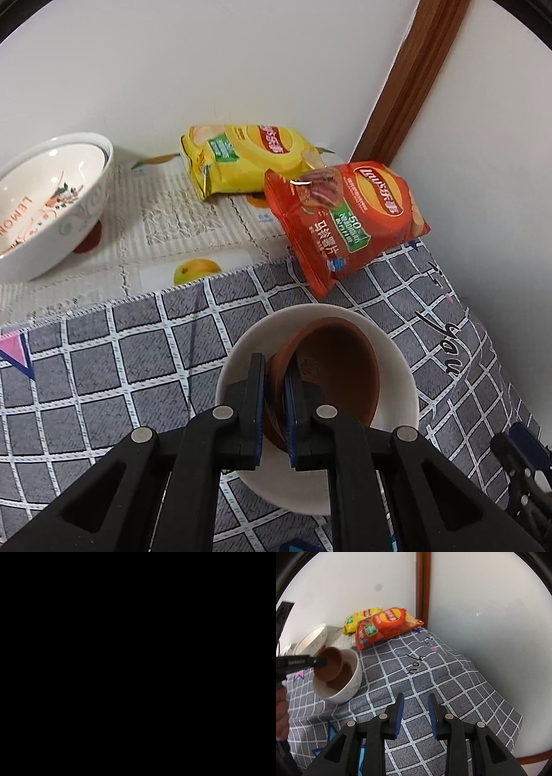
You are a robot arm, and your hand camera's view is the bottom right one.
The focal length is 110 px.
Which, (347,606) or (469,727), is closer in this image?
(469,727)

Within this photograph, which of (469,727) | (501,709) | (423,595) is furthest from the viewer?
(423,595)

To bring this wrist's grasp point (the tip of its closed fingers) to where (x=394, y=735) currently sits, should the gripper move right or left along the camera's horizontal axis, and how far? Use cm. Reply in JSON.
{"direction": "left", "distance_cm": 1.7}

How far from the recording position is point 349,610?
14.10 inches

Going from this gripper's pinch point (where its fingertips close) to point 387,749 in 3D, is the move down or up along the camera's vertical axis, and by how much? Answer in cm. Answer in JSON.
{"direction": "down", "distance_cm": 9.2}

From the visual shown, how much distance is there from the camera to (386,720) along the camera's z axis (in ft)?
0.238

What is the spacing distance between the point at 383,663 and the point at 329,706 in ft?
0.541

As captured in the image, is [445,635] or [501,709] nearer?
[501,709]

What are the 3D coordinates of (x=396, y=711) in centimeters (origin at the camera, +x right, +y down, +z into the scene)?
(-1.7, 3.5, 8.3)

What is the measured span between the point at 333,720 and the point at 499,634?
44.1 centimetres

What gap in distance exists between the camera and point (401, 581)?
36.2 centimetres

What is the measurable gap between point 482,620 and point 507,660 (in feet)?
0.446

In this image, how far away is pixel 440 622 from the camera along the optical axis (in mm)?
439

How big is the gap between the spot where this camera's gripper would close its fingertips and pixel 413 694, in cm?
6.7

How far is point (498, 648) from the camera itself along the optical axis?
0.231m

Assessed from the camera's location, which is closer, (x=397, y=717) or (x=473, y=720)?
(x=397, y=717)

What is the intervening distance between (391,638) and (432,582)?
33.1 centimetres

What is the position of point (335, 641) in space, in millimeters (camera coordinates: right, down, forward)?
(-314, -108, 314)

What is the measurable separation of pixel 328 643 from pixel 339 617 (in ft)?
0.467

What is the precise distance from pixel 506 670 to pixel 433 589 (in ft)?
1.410

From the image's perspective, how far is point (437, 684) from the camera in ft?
0.682

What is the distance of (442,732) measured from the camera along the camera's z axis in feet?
0.217

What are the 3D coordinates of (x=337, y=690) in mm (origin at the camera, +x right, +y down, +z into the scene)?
(-165, 44, 175)

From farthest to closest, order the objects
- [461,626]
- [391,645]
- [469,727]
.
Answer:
[461,626] > [391,645] > [469,727]

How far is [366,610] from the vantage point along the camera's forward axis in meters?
0.345

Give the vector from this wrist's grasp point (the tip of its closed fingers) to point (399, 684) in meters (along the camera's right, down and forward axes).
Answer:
(-0.032, -0.009, 0.060)

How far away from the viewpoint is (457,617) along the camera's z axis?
0.336 metres
